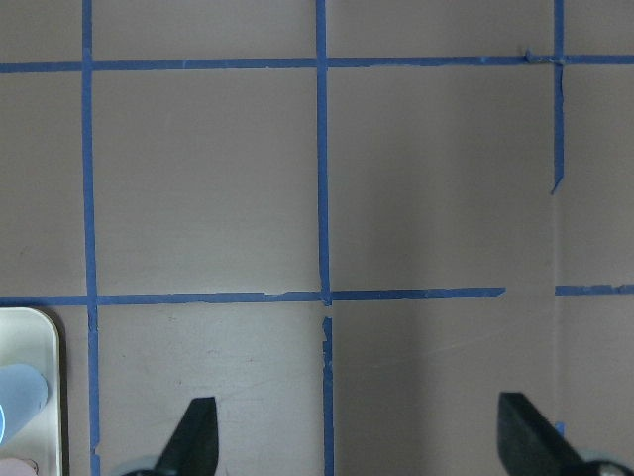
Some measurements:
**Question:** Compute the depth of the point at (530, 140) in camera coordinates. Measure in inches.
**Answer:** Roughly 18.6 in from the viewpoint.

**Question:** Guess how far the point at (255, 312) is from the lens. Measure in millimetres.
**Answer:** Approximately 473 mm.

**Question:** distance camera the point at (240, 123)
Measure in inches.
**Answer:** Its depth is about 18.5 in.

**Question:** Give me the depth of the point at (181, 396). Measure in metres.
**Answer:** It's roughly 0.473 m from the lens.

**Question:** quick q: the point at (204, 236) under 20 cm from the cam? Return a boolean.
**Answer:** false

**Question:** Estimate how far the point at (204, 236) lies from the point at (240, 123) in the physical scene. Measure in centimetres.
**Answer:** 12.1 cm or so.

